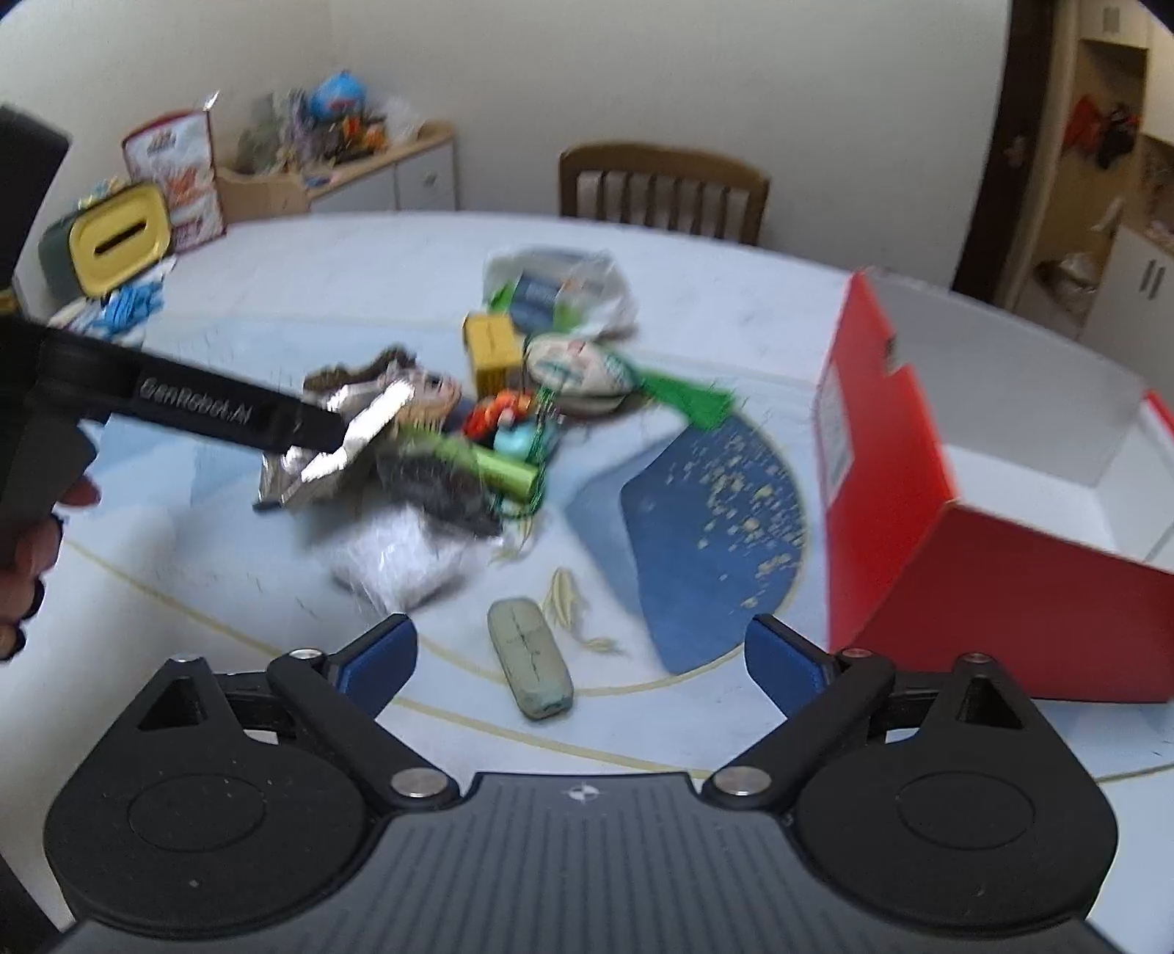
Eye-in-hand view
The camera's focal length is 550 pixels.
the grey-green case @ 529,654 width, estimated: 0.023 m.
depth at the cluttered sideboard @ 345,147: 0.934 m.
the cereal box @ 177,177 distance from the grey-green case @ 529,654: 0.870 m.
